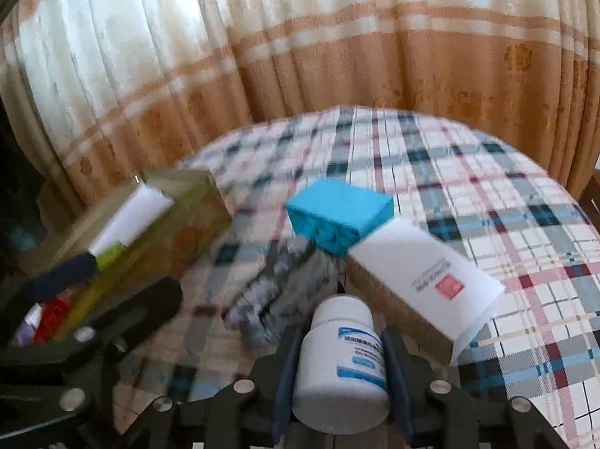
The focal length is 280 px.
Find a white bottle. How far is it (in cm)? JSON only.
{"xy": [339, 389], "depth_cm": 7.9}
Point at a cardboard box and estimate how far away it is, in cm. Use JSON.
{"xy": [430, 292], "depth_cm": 12.0}
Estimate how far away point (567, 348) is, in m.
0.10
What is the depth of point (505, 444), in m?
0.05
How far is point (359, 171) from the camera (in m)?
0.25
